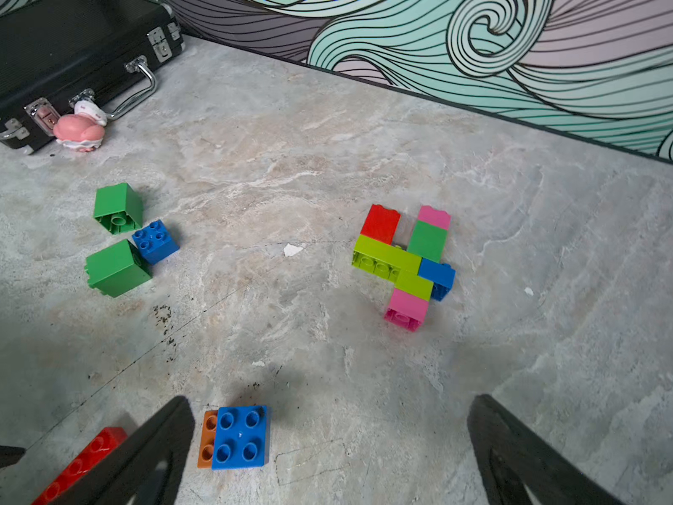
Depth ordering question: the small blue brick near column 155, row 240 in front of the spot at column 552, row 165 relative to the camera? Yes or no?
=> Yes
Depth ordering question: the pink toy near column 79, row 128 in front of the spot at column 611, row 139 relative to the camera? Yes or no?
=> Yes
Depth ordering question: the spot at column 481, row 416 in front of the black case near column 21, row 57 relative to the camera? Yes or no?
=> Yes
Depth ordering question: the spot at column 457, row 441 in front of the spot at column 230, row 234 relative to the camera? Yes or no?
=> Yes
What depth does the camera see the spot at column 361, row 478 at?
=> 22.3cm
